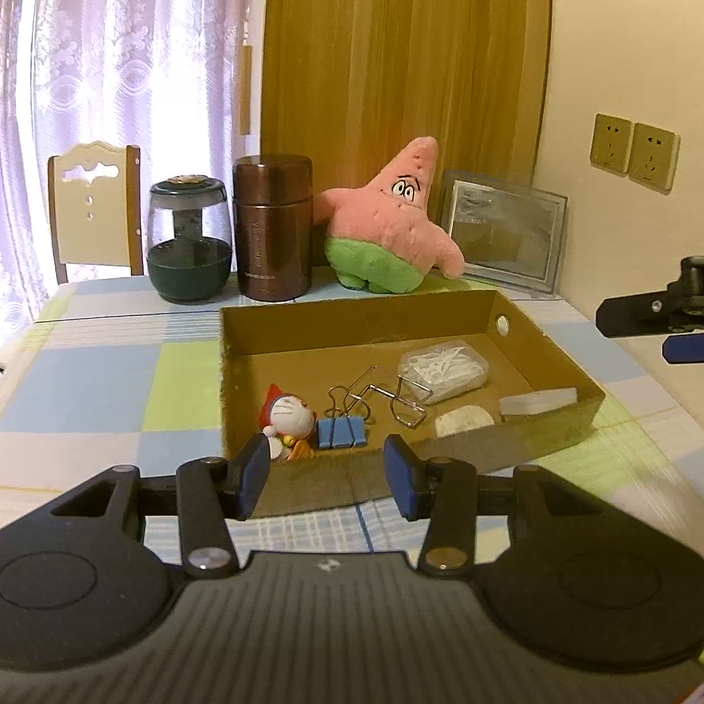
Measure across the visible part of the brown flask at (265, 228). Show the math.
True size ≈ 10.3 cm
Edges: (234, 228), (311, 228)
Size in pixels = 311 - 234 = 77 px
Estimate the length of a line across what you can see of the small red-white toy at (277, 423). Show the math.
True size ≈ 4.2 cm
Edges: (259, 414), (305, 439)
Size in pixels = √((305 - 259)² + (439 - 414)²) = 52 px
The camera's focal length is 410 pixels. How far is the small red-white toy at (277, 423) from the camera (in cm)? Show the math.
Distance from the camera = focal length · true size / size in pixels = 410 · 4.2 / 52 = 33.1 cm
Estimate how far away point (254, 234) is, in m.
0.51
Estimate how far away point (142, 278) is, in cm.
59.4
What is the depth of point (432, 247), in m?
0.55
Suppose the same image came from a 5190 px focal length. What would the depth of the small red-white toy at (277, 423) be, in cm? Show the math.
Distance from the camera = focal length · true size / size in pixels = 5190 · 4.2 / 52 = 419.2 cm
